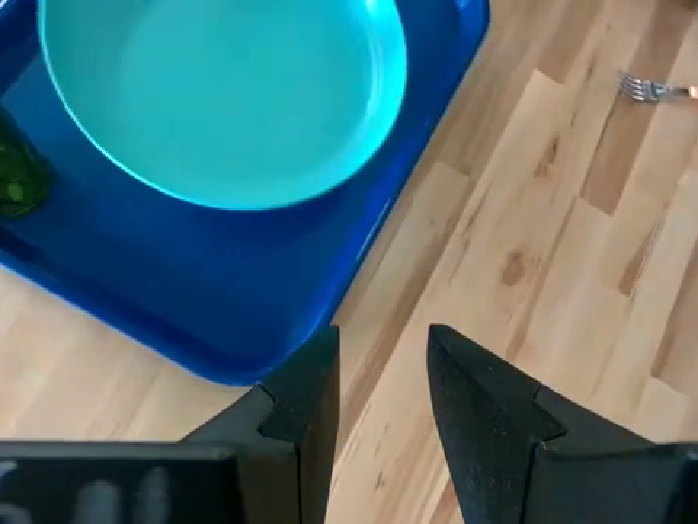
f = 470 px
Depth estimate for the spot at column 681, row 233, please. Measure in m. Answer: 0.47
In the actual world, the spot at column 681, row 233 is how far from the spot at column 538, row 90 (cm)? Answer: 20
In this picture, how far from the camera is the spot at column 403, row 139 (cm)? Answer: 43
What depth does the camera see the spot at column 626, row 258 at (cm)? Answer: 45
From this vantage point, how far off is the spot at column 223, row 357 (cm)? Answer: 37
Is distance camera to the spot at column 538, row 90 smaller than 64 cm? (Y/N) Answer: Y
